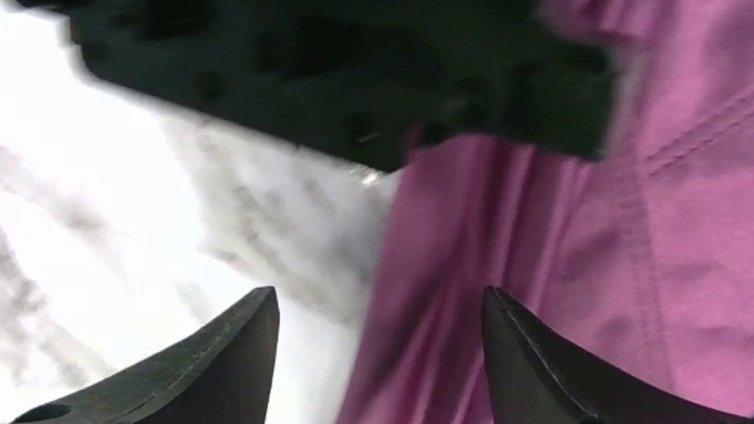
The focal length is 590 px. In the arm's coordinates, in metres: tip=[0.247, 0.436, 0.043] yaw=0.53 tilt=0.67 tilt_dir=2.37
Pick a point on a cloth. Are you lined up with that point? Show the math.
Cloth: at (705, 258)
Spot straight below the gripper: (393, 280)
Error right in the image ~ 0.083 m
Error up in the image ~ 0.008 m
Image right, in the arm's axes = (cos(yaw), sin(yaw)) = (cos(0.53), sin(0.53)) = (0.863, 0.506)
Image up, in the arm's axes = (-sin(yaw), cos(yaw)) = (-0.506, 0.863)
Move = error right * image right + error up * image up = 0.083 * (0.863, 0.506) + 0.008 * (-0.506, 0.863) = (0.068, 0.049) m
Target = tip + move = (0.247, 0.436) + (0.068, 0.049) = (0.315, 0.485) m
Distance to move = sqrt(0.068**2 + 0.049**2) = 0.084 m
Lined up (within 0.02 m)? 0.084 >= 0.02, so no
